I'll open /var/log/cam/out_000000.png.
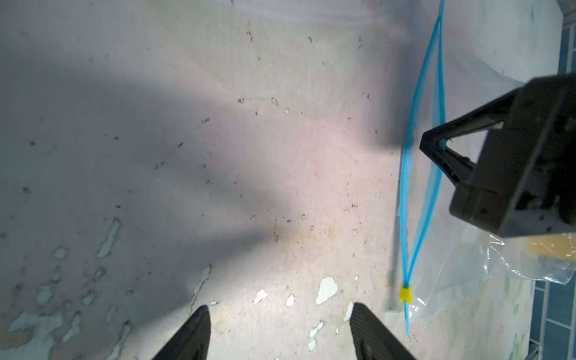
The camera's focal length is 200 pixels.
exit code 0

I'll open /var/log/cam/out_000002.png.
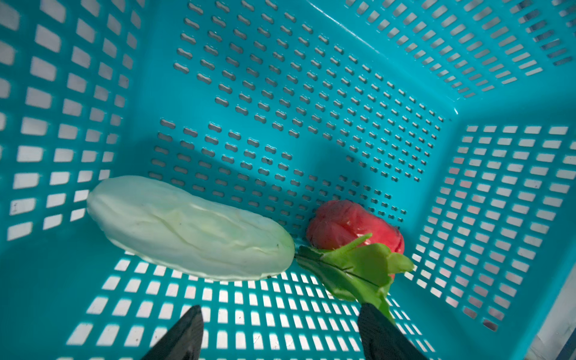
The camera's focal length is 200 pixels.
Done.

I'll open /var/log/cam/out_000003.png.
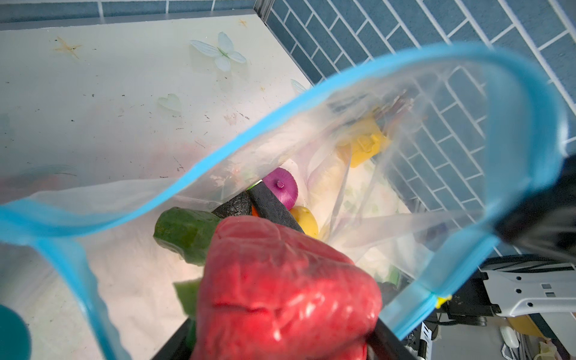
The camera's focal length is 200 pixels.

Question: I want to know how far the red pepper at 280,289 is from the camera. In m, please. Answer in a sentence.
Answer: The z-distance from the camera to the red pepper at 280,289 is 0.061 m.

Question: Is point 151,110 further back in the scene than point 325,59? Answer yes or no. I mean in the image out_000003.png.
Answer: No

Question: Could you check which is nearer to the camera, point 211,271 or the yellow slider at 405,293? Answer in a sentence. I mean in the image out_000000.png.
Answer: Between point 211,271 and the yellow slider at 405,293, the lens is nearest to point 211,271.

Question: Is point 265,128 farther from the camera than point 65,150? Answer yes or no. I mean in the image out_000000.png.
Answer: Yes

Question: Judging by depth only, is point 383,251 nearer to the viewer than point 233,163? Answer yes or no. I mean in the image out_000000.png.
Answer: No

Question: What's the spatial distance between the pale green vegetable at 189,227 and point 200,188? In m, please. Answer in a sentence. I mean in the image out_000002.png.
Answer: The pale green vegetable at 189,227 and point 200,188 sit about 0.049 m from each other.

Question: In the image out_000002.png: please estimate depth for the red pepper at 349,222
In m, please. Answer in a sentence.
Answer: The distance from the camera to the red pepper at 349,222 comes out to 0.158 m.

